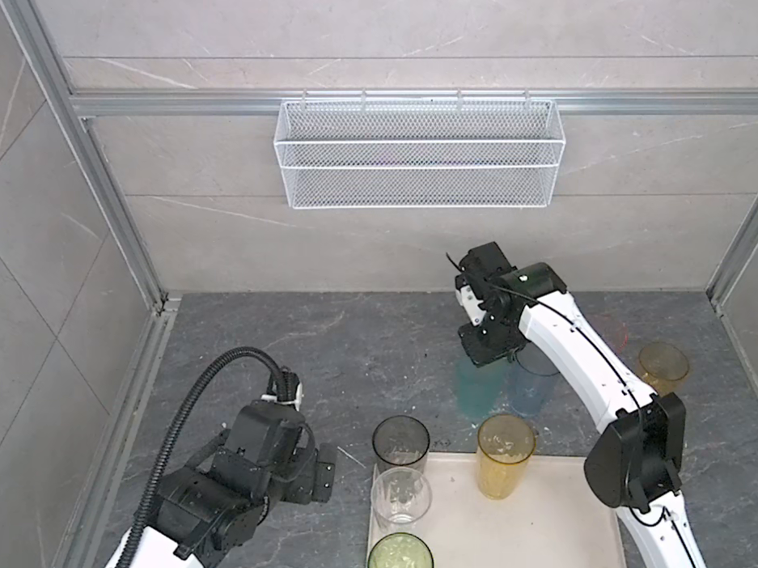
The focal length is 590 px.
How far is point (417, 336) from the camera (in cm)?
116.5
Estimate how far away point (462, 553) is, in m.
0.936
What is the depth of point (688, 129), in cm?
99.8
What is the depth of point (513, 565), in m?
0.881
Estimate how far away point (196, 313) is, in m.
1.208
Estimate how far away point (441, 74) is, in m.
0.916
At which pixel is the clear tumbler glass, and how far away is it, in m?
(402, 495), 0.870 m
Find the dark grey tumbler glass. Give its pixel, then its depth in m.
(398, 442), 0.858 m
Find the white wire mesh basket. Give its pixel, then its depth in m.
(404, 166), 0.958 m
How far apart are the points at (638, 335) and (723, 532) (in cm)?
40.9
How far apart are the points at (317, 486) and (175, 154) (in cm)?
66.8
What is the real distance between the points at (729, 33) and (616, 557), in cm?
80.1
